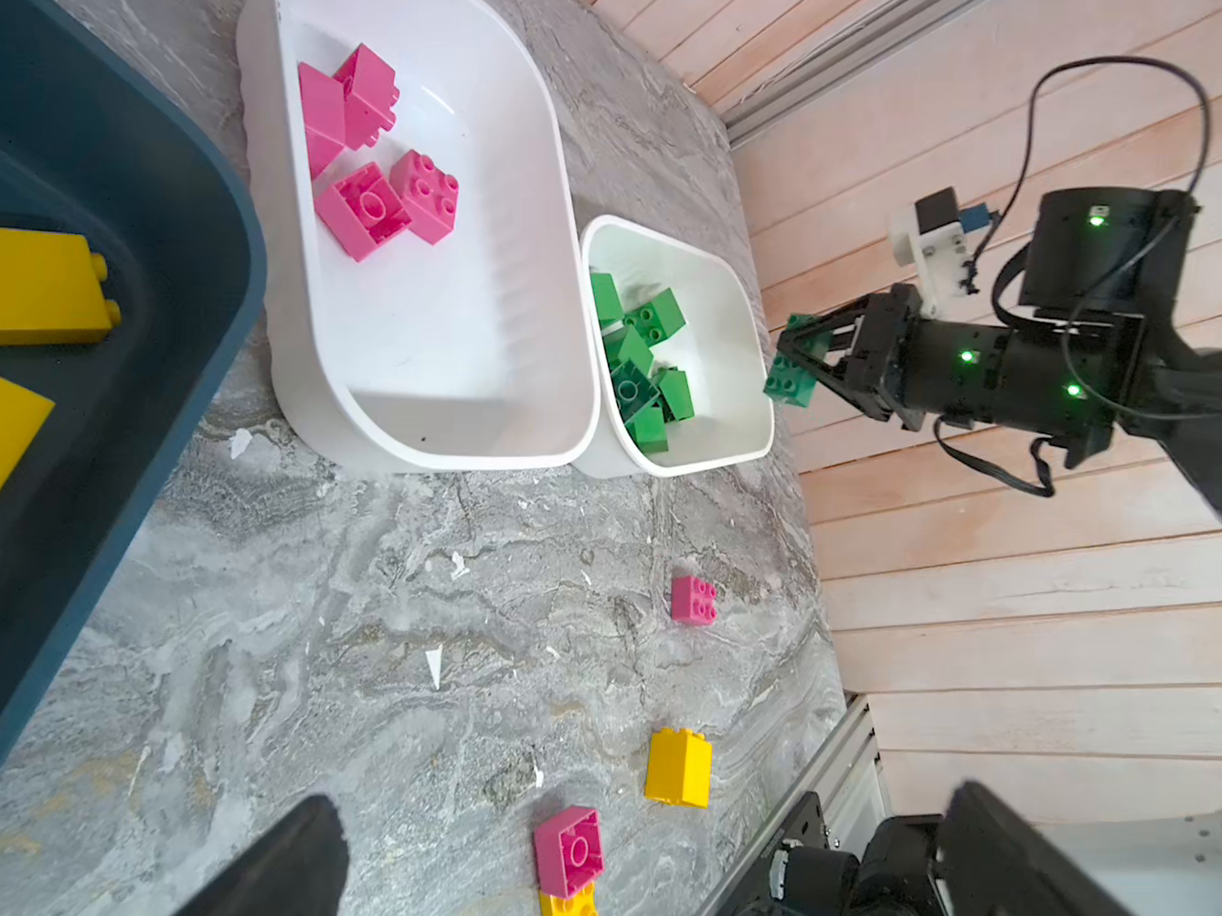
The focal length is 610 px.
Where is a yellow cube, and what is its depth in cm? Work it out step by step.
Location: (10, 281)
Edge pixels: (18, 229), (18, 344)
Size in the image = 344 − 229 = 115 px
Real size ≈ 3.5 cm
Distance = focal length × real size / size in the image = 610 × 3.5 / 115 = 18.6 cm
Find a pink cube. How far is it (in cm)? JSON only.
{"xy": [570, 852], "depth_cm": 33.0}
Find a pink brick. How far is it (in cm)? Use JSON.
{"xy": [363, 212], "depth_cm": 29.8}
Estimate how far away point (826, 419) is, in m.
0.803
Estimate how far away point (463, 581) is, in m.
0.335
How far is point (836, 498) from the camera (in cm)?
80.4
